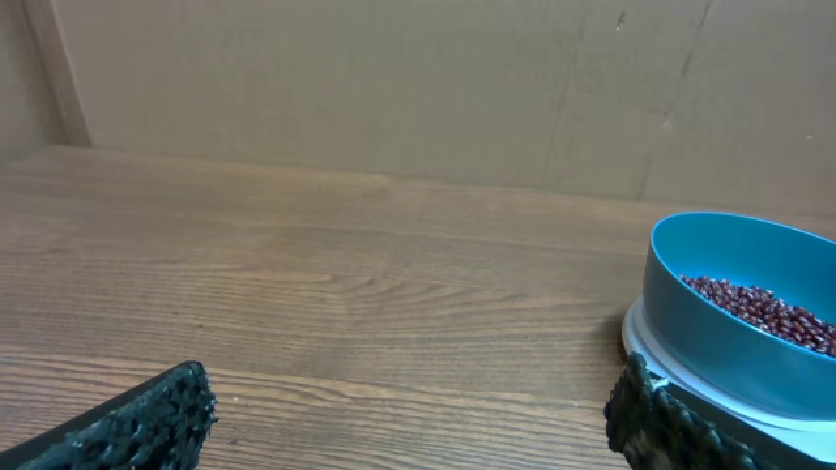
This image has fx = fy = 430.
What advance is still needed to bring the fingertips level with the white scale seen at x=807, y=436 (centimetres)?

10.2 cm.

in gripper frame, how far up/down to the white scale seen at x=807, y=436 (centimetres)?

Down by 14.4 cm.

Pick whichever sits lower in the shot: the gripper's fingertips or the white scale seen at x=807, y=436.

The white scale seen at x=807, y=436.

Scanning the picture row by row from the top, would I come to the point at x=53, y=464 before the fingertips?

Nope.

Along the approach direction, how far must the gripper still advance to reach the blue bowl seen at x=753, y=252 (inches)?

9.2 in.

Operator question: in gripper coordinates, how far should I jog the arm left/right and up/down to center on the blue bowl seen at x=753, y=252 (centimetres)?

Right by 27.3 cm, then down by 9.1 cm.

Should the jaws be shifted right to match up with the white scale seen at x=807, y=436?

Yep.

